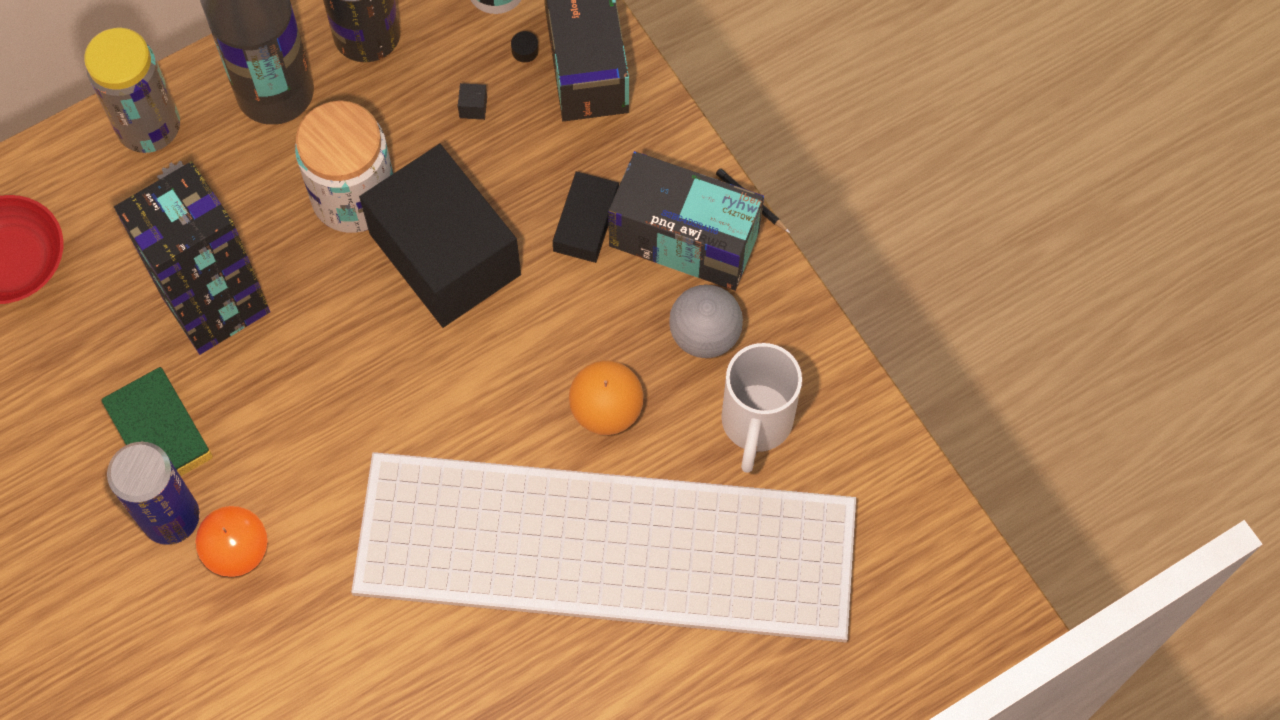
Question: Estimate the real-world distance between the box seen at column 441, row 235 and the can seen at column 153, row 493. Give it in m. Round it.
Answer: About 0.3 m

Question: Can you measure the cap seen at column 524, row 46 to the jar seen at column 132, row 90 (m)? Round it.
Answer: About 0.4 m

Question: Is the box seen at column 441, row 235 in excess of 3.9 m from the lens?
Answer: Nope

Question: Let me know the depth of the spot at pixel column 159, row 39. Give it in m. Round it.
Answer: About 2.5 m

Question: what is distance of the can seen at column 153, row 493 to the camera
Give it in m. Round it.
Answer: About 1.7 m

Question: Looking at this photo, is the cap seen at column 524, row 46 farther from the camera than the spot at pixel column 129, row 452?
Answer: Yep

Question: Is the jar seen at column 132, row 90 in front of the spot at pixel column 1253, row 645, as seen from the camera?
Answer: Yep

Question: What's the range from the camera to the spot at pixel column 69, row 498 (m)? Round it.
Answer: About 1.9 m

